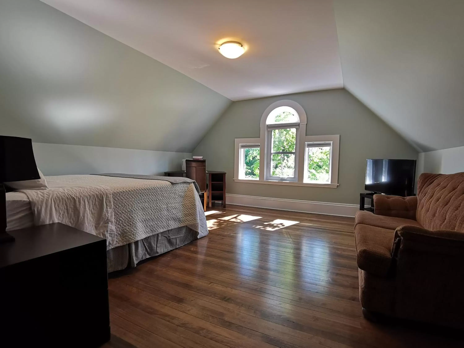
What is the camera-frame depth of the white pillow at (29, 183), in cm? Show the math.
Edges: (7, 186), (41, 172)
Physical size across the line of sight ≈ 27.3 cm
Apparent size = √((41 - 7)² + (186 - 172)²) = 37 px
Focal length ≈ 240 px
Distance = focal length × physical size / apparent size = 240 × 27.3 / 37 = 177.1 cm
